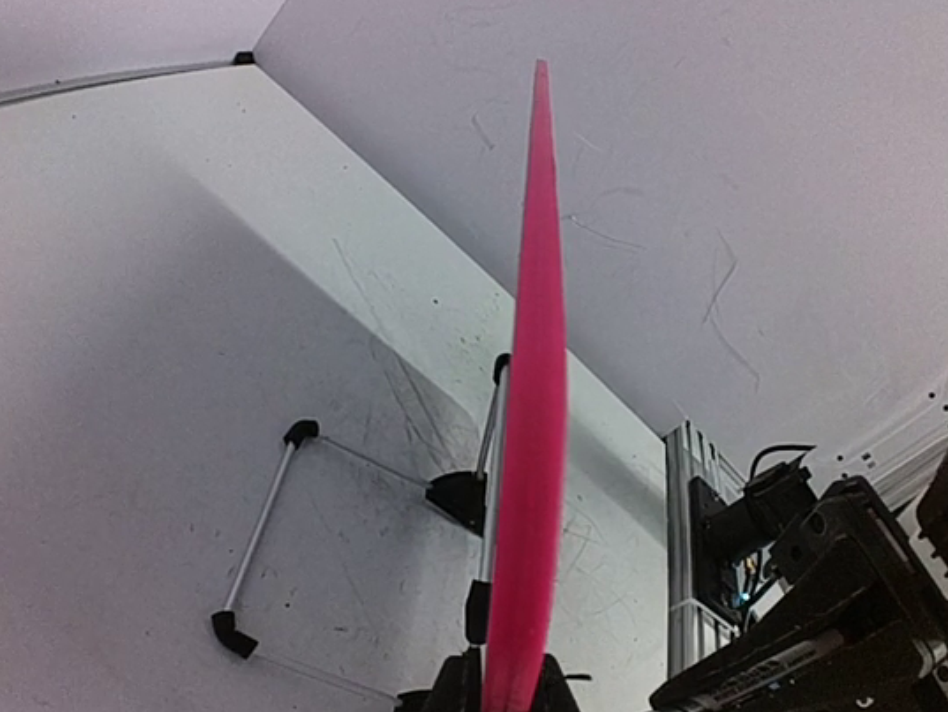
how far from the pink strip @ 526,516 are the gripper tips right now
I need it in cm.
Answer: 4.8 centimeters
